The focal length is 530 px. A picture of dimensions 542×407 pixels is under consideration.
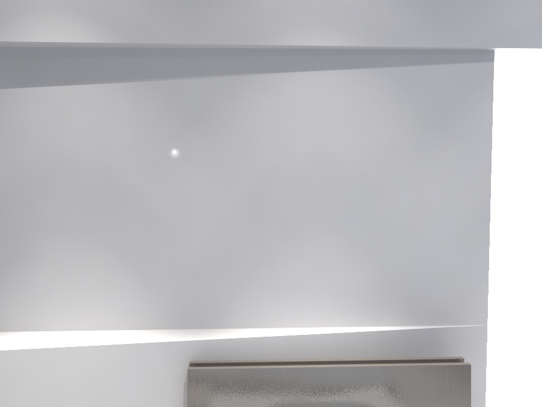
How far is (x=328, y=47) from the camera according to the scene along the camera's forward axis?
205 centimetres

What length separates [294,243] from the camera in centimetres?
212

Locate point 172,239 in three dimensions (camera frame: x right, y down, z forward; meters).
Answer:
(-0.39, 0.14, 2.09)

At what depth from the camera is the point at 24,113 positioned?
2.02m

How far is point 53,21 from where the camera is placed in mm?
1921

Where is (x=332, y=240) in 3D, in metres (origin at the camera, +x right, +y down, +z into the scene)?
(0.24, 0.15, 2.12)

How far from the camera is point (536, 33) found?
2.09 m

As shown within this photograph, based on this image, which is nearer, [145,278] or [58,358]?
[58,358]

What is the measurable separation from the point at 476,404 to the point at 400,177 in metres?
0.98

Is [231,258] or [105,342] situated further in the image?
[231,258]

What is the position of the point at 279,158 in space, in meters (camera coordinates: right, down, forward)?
(0.03, -0.18, 2.09)

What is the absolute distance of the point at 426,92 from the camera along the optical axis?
2104 mm

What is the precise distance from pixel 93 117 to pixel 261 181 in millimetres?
691

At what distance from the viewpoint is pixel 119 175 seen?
2.06 meters

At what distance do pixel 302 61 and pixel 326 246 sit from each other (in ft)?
2.40

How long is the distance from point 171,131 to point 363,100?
76cm

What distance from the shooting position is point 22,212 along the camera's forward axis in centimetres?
204

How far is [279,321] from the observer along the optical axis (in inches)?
84.0

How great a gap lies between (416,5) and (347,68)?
34cm

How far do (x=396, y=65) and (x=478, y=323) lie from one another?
3.57 ft

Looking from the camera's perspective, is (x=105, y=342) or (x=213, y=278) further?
(x=213, y=278)
